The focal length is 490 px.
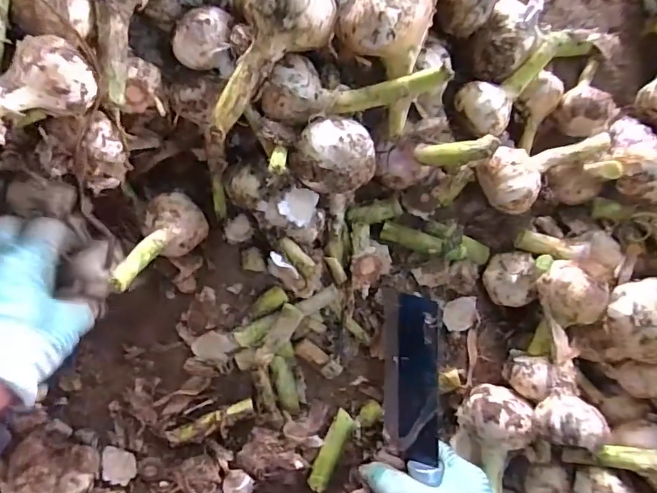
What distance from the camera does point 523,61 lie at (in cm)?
39.8

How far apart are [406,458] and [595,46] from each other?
0.39 m

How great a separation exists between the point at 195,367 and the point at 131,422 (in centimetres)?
6.8

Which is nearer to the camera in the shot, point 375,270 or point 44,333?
point 44,333

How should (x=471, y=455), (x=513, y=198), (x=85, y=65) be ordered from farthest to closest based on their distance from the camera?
1. (x=471, y=455)
2. (x=513, y=198)
3. (x=85, y=65)

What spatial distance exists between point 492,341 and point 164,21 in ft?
1.21

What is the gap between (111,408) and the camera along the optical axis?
1.301 ft

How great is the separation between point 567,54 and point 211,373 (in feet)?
1.37

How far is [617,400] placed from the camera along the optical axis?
41.1cm

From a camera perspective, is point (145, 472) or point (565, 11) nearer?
point (145, 472)

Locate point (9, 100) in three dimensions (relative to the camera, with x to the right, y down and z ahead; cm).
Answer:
(-18.2, -8.3, 27.3)

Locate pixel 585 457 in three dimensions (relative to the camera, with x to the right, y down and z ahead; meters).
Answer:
(0.191, 0.157, 0.368)

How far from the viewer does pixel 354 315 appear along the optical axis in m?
0.42

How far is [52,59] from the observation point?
0.27 meters

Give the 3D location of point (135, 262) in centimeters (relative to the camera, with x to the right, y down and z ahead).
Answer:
(-12.0, 1.0, 30.1)

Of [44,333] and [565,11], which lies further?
[565,11]

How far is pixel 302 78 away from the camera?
342 mm

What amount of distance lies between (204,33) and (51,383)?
0.30 meters

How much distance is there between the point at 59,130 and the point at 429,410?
0.32 meters

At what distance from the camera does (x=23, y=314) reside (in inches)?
11.31

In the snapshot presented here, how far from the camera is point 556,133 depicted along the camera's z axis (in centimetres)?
44.8

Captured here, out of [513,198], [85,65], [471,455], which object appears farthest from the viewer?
[471,455]

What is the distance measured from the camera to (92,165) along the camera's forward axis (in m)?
0.32
